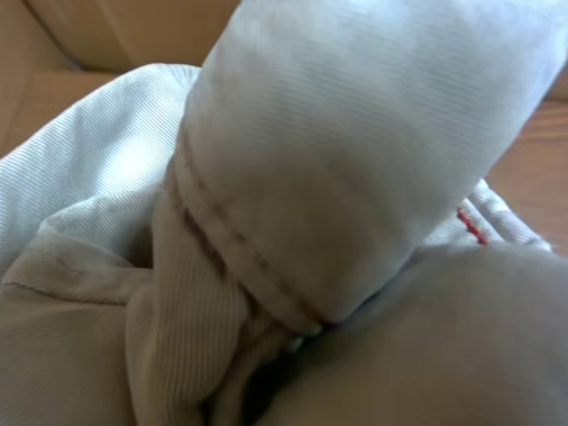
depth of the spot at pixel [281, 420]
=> Its depth is about 6.2 cm.
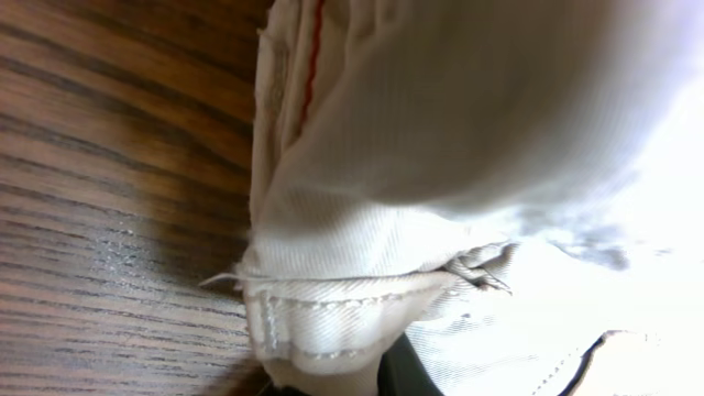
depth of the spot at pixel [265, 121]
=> Its depth is about 6.9 cm.
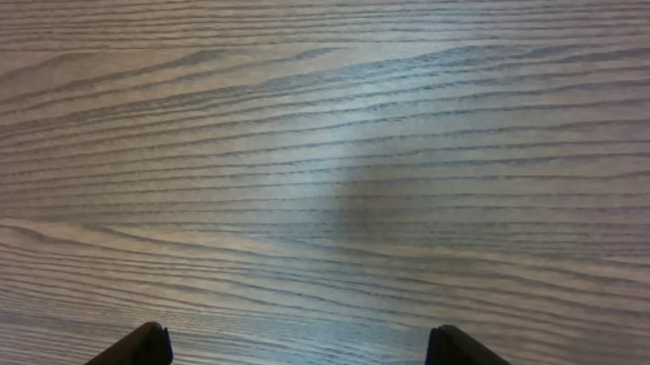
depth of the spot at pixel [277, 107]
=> Its depth is about 26.4 cm.
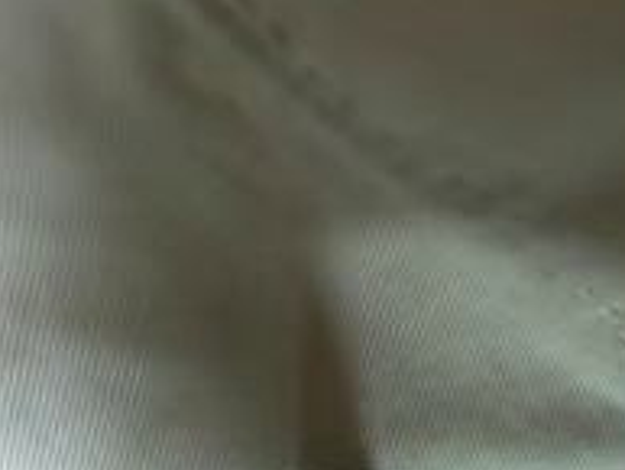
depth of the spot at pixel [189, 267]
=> Its depth is about 7.9 cm.
